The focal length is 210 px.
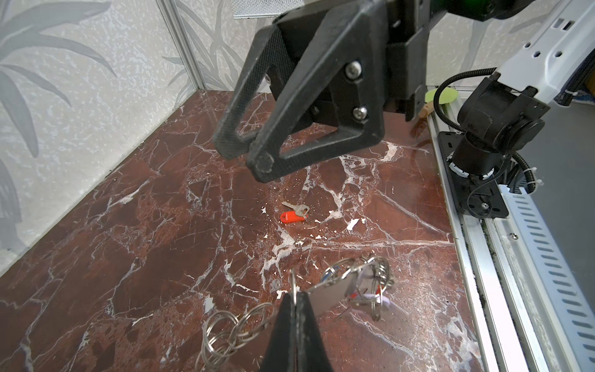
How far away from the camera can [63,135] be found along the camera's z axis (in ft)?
1.434

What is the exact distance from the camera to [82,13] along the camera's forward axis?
1.460 feet

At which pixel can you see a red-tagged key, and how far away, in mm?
[291,214], 372 mm

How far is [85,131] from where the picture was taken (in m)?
0.471

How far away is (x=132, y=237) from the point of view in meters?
0.372

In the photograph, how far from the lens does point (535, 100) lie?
259mm

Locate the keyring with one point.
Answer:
(328,293)

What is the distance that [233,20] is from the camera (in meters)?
0.610

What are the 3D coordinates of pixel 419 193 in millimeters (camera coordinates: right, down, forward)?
(222, 14, 378)

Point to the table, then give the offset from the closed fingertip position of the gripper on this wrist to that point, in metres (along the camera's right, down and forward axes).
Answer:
[129, 225], offset (-0.312, 0.020, 0.295)

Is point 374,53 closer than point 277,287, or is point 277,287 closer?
point 374,53

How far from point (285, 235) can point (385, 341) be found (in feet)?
0.612

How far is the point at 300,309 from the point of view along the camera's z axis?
0.262ft

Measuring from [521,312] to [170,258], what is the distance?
48.9 cm

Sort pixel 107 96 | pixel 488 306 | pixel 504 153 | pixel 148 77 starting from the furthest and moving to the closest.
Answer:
pixel 148 77, pixel 107 96, pixel 504 153, pixel 488 306

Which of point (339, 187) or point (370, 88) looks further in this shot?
point (339, 187)

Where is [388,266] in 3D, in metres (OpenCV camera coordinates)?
(0.130, 0.107, 0.294)

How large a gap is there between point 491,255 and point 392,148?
9.44 inches

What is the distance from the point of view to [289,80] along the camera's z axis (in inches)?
3.75

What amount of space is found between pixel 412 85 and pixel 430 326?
275 millimetres
